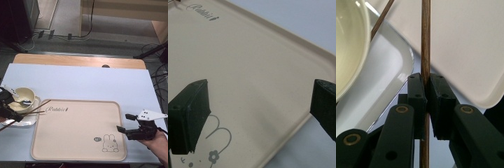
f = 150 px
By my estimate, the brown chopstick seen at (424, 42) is 11.2 cm from the camera.
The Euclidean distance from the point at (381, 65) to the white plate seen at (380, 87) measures 2.5 cm.
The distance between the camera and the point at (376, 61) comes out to 16.7 cm.
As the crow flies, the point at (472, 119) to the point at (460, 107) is 1.0 cm.
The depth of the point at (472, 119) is 6.9 cm.
